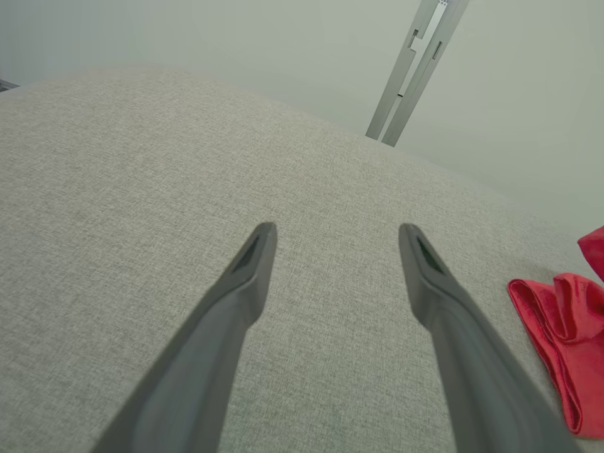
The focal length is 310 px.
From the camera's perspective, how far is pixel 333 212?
27.5 cm

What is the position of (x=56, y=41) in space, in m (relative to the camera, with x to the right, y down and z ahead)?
(-0.604, -0.453, 0.755)

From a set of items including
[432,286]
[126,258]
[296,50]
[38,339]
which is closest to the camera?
[432,286]

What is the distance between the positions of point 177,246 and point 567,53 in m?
0.771

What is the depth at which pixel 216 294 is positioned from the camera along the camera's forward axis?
7.8cm

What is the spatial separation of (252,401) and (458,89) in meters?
0.705

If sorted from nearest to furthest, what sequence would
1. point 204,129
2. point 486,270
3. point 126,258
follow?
1. point 126,258
2. point 486,270
3. point 204,129

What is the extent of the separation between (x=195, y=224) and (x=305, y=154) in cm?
15.7

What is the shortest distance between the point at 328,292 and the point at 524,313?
0.168m

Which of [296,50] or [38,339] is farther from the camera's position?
[296,50]

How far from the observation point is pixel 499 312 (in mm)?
237

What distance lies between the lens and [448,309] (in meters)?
0.070

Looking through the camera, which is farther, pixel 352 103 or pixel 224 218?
pixel 352 103

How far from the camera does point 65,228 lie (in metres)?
0.203

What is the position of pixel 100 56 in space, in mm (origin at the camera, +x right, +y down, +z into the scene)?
(-493, -417, 756)

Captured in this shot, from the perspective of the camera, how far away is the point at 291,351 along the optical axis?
0.183 meters

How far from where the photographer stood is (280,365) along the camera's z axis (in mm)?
177

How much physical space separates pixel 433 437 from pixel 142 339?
170mm

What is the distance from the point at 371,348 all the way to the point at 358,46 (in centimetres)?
63.3

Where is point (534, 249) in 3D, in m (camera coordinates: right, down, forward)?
(0.261, 0.026, 0.321)

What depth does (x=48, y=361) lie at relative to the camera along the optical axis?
0.156 metres

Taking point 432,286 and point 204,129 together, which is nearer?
point 432,286

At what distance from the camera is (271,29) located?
0.643m
